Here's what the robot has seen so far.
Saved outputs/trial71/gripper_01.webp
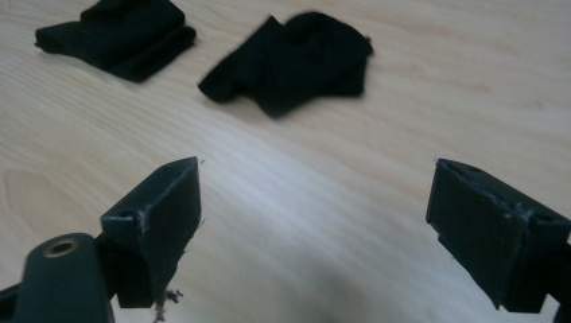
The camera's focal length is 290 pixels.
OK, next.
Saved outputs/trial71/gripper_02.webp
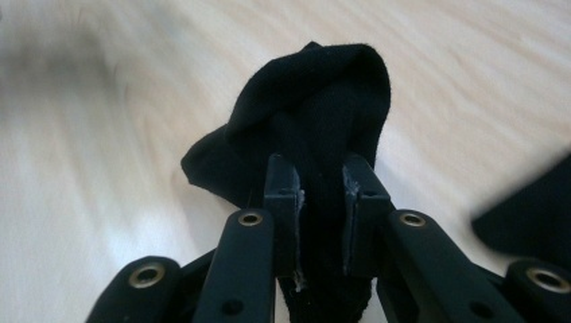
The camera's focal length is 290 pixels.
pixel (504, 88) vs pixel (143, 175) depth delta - 3 centimeters.
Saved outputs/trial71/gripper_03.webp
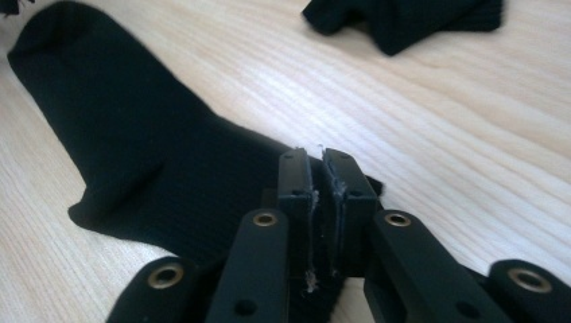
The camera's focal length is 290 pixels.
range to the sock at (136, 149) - 17 centimeters.
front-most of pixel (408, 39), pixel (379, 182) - Pixel (379, 182).
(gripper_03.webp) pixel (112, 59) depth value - 21 centimeters.
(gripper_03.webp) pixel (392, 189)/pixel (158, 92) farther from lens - Pixel (158, 92).
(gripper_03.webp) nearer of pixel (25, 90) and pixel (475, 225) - Pixel (475, 225).
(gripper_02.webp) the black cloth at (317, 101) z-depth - 8 centimeters.
